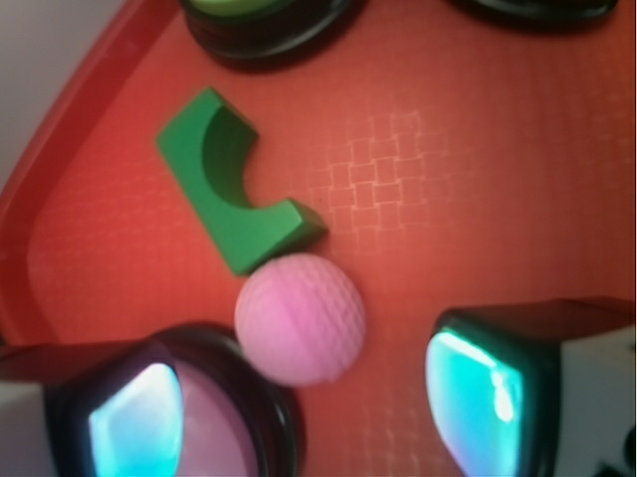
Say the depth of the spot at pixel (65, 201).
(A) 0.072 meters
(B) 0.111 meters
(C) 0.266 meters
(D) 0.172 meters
(D)
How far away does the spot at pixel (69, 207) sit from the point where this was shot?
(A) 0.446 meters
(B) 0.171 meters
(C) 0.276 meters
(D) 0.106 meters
(B)
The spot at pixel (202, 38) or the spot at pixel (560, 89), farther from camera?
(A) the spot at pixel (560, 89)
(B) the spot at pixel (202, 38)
(B)
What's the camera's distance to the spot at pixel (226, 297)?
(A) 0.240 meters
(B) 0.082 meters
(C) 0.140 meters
(C)
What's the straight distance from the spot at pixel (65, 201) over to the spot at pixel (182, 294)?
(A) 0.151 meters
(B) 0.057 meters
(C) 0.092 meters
(C)
